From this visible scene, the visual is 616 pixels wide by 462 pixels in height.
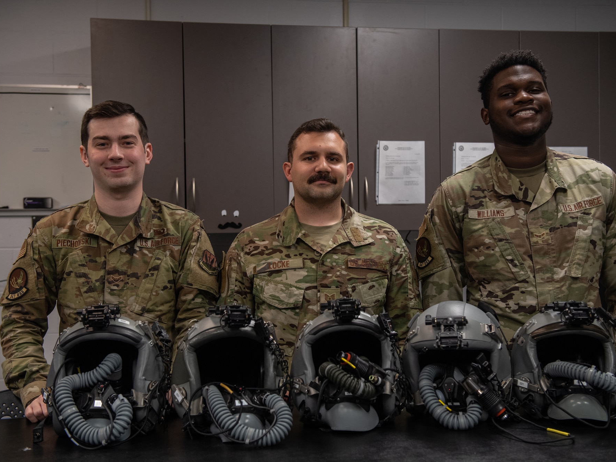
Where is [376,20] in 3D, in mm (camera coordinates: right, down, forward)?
(468, -1427, 3309)

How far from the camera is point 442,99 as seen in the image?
2.87 metres

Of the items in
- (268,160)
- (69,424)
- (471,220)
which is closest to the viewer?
(69,424)

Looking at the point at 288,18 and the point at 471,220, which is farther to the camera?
the point at 288,18

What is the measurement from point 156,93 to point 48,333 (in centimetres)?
163

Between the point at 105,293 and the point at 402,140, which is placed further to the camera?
the point at 402,140

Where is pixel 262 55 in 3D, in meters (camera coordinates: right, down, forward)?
(-0.26, -0.99, 2.78)

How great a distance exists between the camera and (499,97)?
1698 mm

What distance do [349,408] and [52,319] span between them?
2557 mm

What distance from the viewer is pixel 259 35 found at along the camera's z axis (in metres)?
2.76

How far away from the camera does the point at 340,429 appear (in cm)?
119

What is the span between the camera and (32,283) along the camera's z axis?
1.71 meters

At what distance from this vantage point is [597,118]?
2.91 m

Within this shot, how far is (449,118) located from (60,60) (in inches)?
95.6

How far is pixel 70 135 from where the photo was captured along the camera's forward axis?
3.10 meters

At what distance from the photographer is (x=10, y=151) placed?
3.05 m

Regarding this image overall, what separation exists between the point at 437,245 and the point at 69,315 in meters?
1.32

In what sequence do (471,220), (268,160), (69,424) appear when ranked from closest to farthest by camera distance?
(69,424), (471,220), (268,160)

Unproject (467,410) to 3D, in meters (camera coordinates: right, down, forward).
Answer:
(0.40, 0.45, 1.21)

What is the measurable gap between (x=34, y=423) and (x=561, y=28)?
376 centimetres

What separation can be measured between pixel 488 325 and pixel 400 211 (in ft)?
5.45

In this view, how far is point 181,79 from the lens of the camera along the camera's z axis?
2.73m

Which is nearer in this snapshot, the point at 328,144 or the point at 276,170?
the point at 328,144
